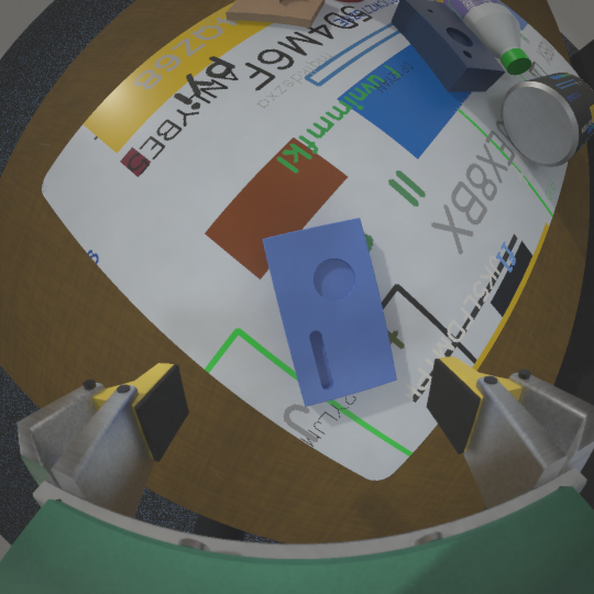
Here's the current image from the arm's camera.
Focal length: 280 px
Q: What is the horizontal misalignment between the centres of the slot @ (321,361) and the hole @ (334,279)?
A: About 2 inches
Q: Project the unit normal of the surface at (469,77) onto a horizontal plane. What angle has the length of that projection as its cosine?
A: About 0 deg
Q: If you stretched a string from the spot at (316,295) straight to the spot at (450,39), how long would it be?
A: About 9 inches
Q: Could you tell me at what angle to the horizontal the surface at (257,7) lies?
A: About 0 deg
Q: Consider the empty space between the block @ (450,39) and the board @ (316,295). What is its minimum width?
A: About 6 inches
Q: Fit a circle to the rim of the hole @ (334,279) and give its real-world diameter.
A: About 1 inch
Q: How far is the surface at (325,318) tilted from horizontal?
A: About 0 deg
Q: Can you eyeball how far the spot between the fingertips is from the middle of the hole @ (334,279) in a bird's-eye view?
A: About 2 inches
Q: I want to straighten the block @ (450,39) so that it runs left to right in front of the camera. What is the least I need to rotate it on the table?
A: About 68 deg
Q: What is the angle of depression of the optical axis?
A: About 88 deg
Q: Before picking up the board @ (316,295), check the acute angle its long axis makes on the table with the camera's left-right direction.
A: About 76 deg
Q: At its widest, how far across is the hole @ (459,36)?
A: About 1 inch
